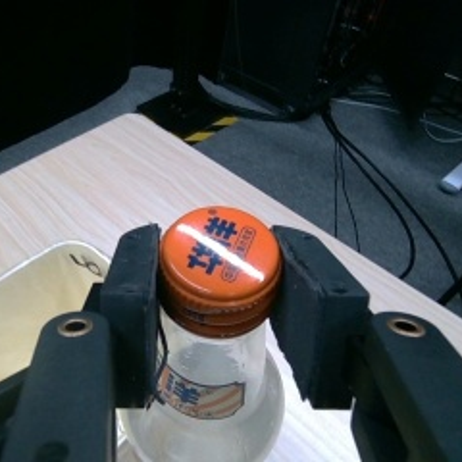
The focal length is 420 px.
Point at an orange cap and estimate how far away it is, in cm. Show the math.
Pixel: (220, 255)
Opposite edges: (220, 206), (220, 335)
Size in the image = 335 − 206 = 129 px
True size ≈ 2.9 cm
Depth = focal length × true size ÷ size in the image = 420 × 2.9 ÷ 129 = 9.4 cm
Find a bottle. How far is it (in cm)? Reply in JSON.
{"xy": [210, 366], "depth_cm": 9.5}
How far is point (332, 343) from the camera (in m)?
0.075
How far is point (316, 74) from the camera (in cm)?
164.5
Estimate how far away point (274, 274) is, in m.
0.087
